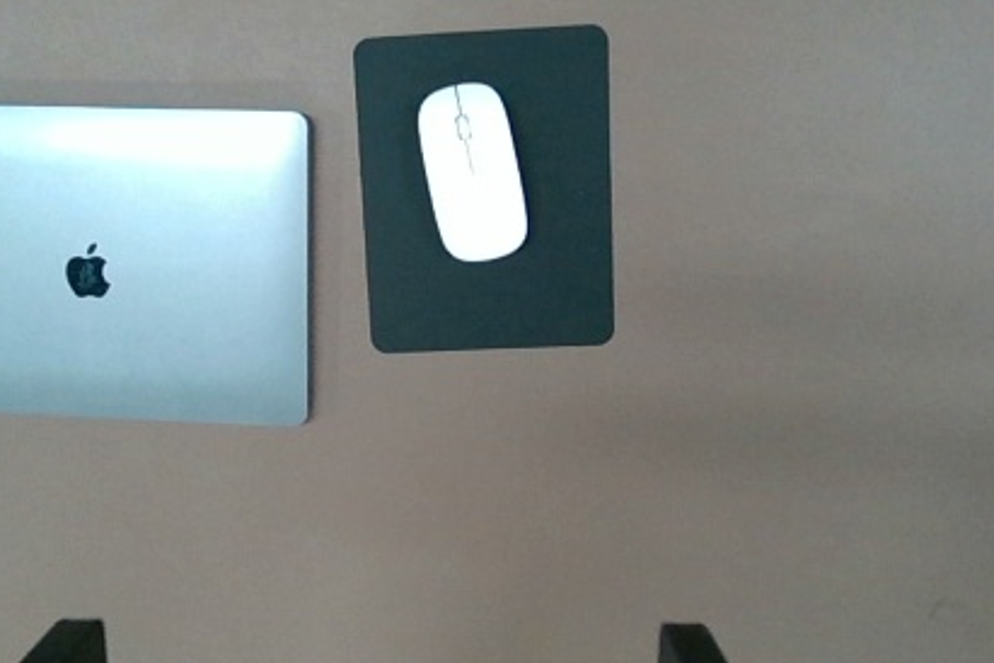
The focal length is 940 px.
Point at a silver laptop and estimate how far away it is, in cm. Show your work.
Pixel: (81, 260)
Edge pixels: (82, 414), (88, 109)
Size in pixels = sqrt((88 - 82)^2 + (414 - 109)^2) = 305 px
Physical size ≈ 21.0 cm
Depth = focal length * physical size / size in pixels = 940 * 21.0 / 305 = 64.7 cm
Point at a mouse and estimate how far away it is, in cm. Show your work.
Pixel: (463, 119)
Edge pixels: (455, 86), (490, 259)
Size in pixels = sqrt((490 - 455)^2 + (259 - 86)^2) = 177 px
Physical size ≈ 11.3 cm
Depth = focal length * physical size / size in pixels = 940 * 11.3 / 177 = 60.0 cm
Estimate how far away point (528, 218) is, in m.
0.622
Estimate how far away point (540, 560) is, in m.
0.664
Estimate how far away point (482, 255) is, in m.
0.611
